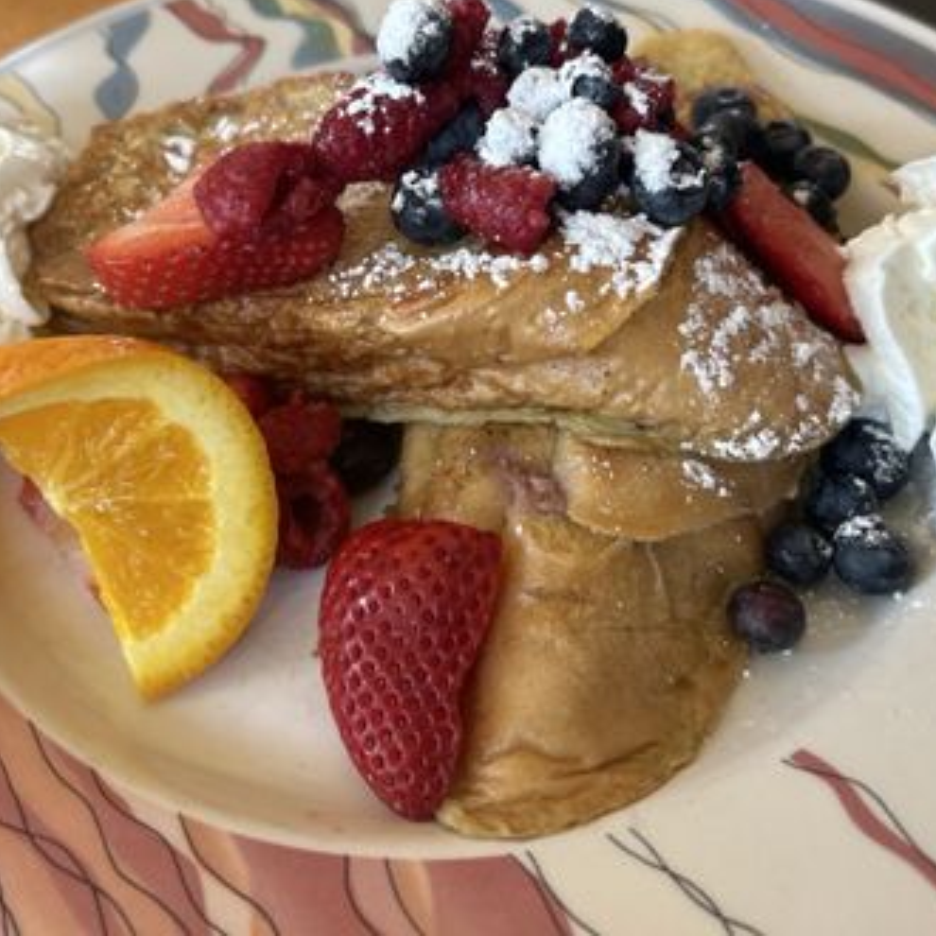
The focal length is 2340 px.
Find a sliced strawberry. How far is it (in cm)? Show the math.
Location: (407, 650)
Opposite edges: (392, 806), (418, 520)
Apparent span = √((418 − 392)² + (806 − 520)²) = 287 px
Real span ≈ 4.4 cm
Distance from the camera = focal length × real span / apparent span = 2340 × 4.4 / 287 = 35.9 cm
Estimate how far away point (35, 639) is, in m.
0.387
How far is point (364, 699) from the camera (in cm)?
35.5
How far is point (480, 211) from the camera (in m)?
0.380
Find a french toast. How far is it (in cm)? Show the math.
Location: (475, 304)
Opposite edges: (43, 219), (849, 384)
Apparent span = √((849 − 43)² + (384 − 219)²) = 823 px
Real span ≈ 13.5 cm
Distance from the camera = focal length × real span / apparent span = 2340 × 13.5 / 823 = 38.4 cm
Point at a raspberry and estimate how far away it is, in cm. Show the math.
Location: (381, 126)
Opposite edges: (319, 160), (458, 89)
Apparent span = √((458 − 319)² + (160 − 89)²) = 156 px
Real span ≈ 2.6 cm
Distance from the camera = focal length × real span / apparent span = 2340 × 2.6 / 156 = 39.0 cm
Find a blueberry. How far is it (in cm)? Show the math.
Location: (667, 180)
Opposite edges: (642, 131), (684, 222)
Apparent span = √((684 − 642)² + (222 − 131)²) = 100 px
Real span ≈ 1.6 cm
Distance from the camera = focal length × real span / apparent span = 2340 × 1.6 / 100 = 37.4 cm
